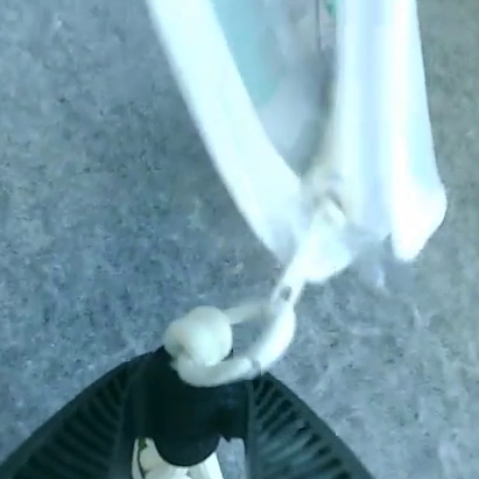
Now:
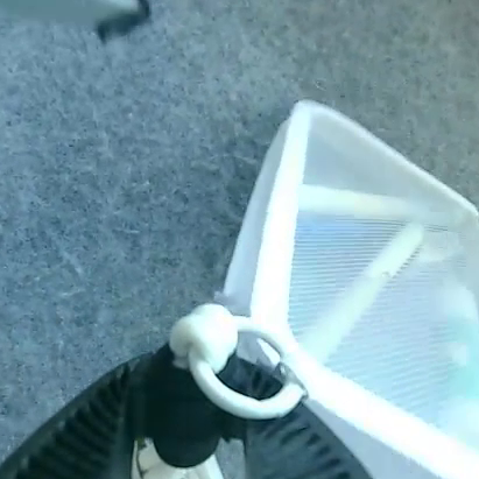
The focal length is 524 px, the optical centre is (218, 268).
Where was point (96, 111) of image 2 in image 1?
[189, 173]
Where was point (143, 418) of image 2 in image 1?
on the gripper
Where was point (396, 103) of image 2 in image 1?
out of view
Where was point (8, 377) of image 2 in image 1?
out of view
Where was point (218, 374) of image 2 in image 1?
moved
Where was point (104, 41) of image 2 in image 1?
hidden
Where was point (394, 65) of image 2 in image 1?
out of view
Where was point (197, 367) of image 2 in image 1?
moved
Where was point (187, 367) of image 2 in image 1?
on the gripper
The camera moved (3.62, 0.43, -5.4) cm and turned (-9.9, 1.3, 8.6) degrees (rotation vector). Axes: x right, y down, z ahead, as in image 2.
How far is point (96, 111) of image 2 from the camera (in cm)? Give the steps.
Match in image 1: (189, 173)
Lens distortion: small
Corrected for the turn = (189, 173) rotated by (9.9, -1.3, -8.6) degrees = (154, 82)
Parallax in x = 154 − 96 = 58 px
Pixels from centre = 154 − 218 = -64 px
Depth = (focal length × move right − pixels from centre × move ahead) ÷ parallax = (524 × 3.62 − (-64) × (-5.4)) ÷ 58 = (1896.88 − 345.6) ÷ 58 = 1551.28 ÷ 58 = 26.7 cm
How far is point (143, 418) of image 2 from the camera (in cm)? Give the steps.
Match in image 1: it moves with the camera, so can't triangulate
Estimated depth ≈ 10.9 cm
